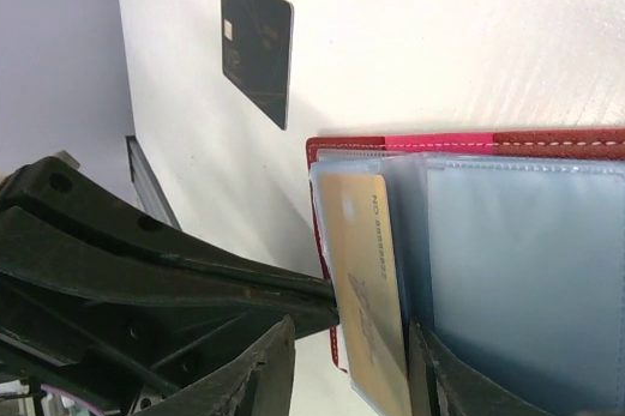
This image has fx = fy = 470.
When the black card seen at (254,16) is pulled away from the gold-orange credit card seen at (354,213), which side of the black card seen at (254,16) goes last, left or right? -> Right
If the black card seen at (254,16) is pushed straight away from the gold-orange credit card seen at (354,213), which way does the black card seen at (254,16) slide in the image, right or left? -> Left
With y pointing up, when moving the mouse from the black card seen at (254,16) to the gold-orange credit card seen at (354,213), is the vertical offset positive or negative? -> Negative
